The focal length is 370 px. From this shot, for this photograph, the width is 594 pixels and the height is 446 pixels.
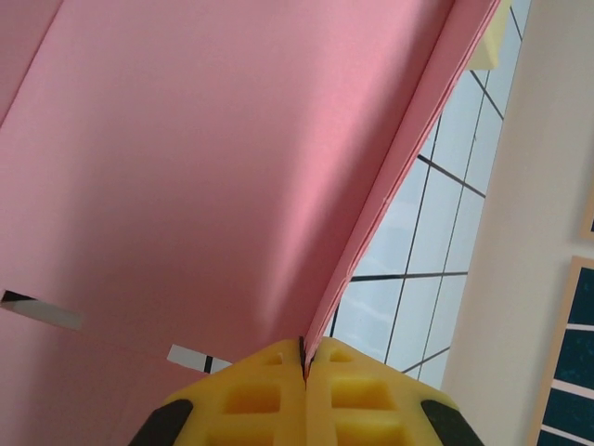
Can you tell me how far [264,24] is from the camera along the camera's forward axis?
11.0cm

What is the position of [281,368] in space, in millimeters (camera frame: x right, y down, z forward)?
(-3, 29, 74)

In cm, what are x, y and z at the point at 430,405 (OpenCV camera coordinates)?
(2.2, 3.0, 6.1)

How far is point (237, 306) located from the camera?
0.12 m

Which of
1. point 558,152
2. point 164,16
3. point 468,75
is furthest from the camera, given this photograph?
point 558,152

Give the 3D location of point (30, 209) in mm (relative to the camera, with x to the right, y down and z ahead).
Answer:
(-72, -5, 97)

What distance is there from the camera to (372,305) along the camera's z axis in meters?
0.28

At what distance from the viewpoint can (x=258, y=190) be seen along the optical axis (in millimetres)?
115

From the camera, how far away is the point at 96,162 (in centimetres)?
10.1

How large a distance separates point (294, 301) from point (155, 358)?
47mm

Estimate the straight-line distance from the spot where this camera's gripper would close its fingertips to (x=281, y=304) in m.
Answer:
0.03

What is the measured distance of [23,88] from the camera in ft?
0.30

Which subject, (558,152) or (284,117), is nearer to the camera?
(284,117)

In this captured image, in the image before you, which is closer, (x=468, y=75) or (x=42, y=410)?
(x=42, y=410)

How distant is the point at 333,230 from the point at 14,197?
0.09 m

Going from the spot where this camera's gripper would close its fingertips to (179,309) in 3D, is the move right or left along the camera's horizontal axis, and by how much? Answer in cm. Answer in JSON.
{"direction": "left", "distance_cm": 3.8}

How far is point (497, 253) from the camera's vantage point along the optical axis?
1.593ft

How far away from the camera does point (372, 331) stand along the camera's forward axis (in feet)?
0.95

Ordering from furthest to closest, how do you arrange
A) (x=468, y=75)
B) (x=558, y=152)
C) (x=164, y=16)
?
(x=558, y=152) > (x=468, y=75) > (x=164, y=16)

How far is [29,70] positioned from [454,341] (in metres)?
0.53

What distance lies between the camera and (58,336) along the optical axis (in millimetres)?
105

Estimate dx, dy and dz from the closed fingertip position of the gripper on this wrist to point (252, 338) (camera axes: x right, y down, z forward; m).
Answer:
(-0.016, 0.002, 0.027)

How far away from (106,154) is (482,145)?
0.41m

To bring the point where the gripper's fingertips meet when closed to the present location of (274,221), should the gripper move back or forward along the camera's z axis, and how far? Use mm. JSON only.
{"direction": "forward", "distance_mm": 24}

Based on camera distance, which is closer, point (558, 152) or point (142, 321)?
point (142, 321)

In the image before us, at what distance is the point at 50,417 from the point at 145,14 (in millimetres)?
120

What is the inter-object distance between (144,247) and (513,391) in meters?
0.52
